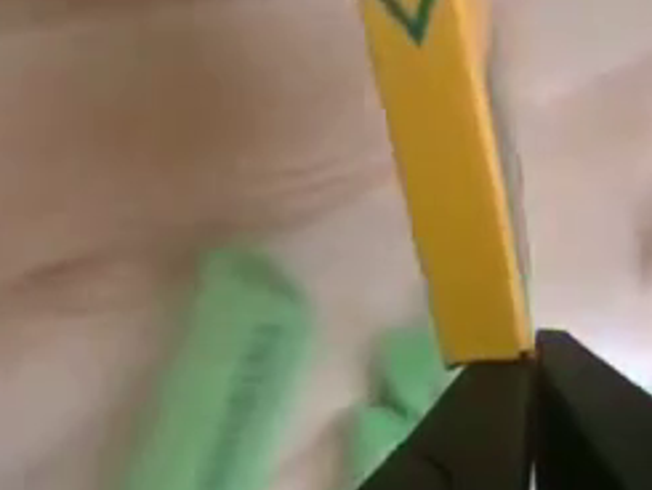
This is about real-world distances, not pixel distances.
direct distance the spot at 339,118–the spot at 600,464: 117 millimeters
straight-line distance the spot at 424,358 to the spot at 118,43: 98 millimeters
closer to camera (the spot at 560,171 vs the spot at 118,43): the spot at 118,43
the spot at 43,99 range from camera: 129 millimeters
range the spot at 560,171 to the spot at 57,94: 166 millimeters
measured depth of the spot at 339,118: 177 millimeters
